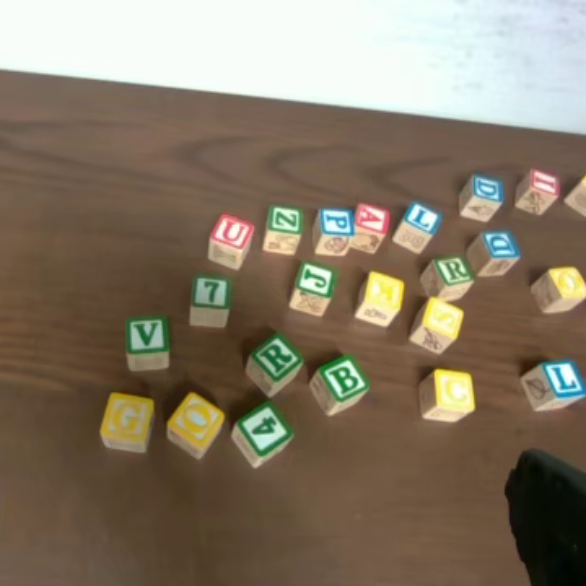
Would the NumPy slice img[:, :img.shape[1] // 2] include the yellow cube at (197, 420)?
yes
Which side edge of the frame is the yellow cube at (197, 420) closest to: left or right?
left
